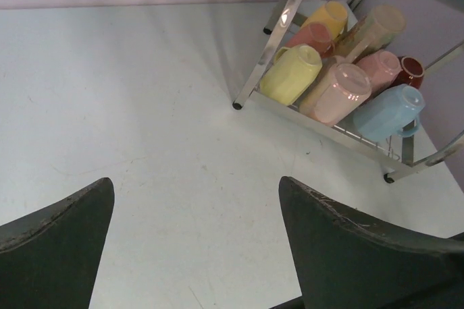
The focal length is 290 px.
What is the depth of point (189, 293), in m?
0.473
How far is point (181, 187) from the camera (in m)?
0.541
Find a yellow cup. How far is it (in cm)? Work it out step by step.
Position in the image: (331, 15)
Edge pixels: (314, 12), (346, 24)
Size in the image = √((346 - 314)² + (24 - 12)²) = 34 px
Real size ≈ 7.0 cm
Depth = focal length × real size / size in the image = 290 × 7.0 / 34 = 59.7 cm
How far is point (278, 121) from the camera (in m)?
0.649
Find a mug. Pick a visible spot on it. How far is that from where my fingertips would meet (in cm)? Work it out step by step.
Where the fingertips would meet: pixel (194, 182), depth ≈ 14.9 cm
Mug: pixel (292, 73), depth ≈ 52.9 cm
Ahead = object depth - fingertip depth = 52.9 - 14.9 = 38.0 cm
Right of the fingertips ≈ 17.5 cm
Down from the fingertips ≈ -15.5 cm
Total distance = √(ahead² + right² + down²) = √(38.0² + 17.5² + (-15.5)²) = 44.6 cm
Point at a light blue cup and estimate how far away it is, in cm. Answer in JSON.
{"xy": [381, 118], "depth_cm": 57.0}
